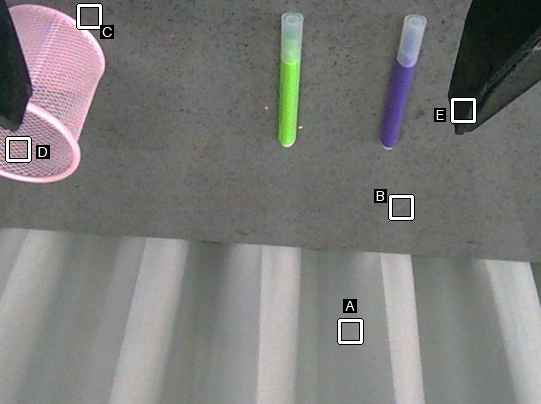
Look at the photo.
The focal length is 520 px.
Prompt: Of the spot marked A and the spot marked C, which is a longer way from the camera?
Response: spot marked A

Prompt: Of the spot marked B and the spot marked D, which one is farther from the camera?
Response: spot marked B

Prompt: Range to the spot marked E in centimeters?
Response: 9.3

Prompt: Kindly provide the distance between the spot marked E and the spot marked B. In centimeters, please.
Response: 49.9

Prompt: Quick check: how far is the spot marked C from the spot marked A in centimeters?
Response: 44.3

